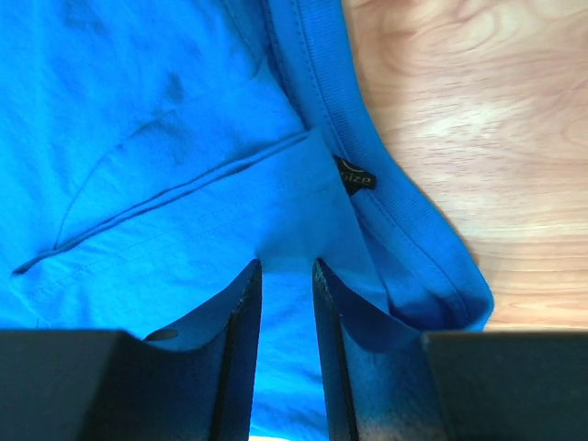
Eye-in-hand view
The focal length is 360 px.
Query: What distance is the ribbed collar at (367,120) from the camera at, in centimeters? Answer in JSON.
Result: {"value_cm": 11.5}
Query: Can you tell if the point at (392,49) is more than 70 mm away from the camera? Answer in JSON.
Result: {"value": true}
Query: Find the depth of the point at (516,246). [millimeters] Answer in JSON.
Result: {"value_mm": 129}
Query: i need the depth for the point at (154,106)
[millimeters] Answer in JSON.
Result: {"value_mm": 128}
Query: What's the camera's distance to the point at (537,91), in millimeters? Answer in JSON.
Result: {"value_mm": 103}
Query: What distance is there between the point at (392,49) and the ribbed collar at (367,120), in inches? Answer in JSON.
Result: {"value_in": 0.9}
